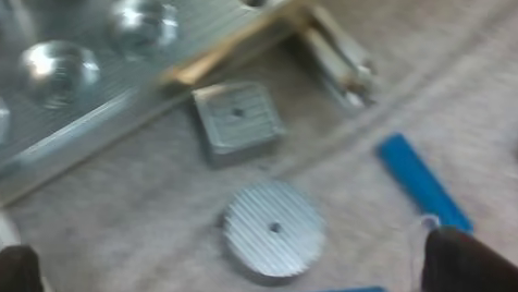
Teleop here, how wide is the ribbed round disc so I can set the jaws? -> 0.050 meters.
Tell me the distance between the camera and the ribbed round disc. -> 0.342 meters.
